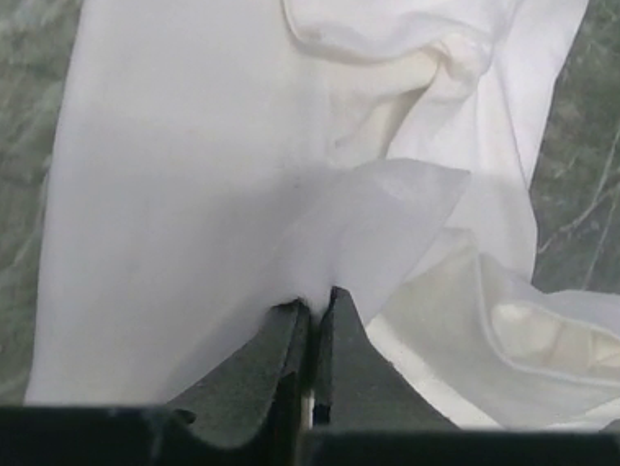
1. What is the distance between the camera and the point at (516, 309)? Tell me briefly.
About 20.5 centimetres from the camera.
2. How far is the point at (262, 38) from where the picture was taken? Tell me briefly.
Around 25.0 centimetres.
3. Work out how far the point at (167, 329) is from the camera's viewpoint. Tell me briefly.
Maybe 24.8 centimetres.
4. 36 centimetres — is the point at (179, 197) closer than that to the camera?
Yes
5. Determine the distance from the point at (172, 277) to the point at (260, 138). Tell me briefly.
~6.4 centimetres
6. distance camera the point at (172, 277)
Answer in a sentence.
Its depth is about 24.5 centimetres.
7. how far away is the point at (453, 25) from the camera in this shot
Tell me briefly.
Approximately 25.9 centimetres.
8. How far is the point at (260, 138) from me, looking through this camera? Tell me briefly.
About 25.6 centimetres.
